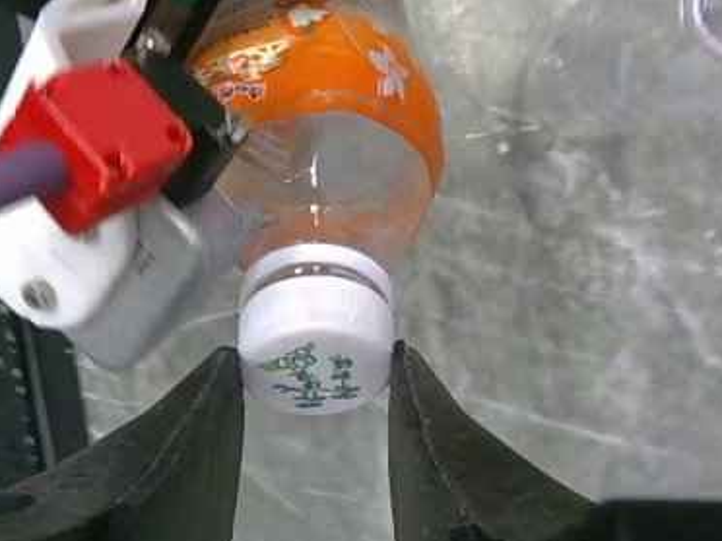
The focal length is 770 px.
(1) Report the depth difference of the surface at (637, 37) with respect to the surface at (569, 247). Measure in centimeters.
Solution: -17.5 cm.
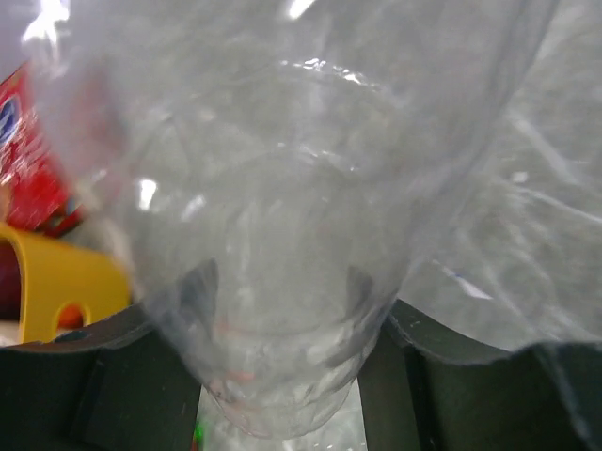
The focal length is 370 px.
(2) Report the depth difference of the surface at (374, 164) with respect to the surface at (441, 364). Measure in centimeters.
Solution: 23.1 cm.
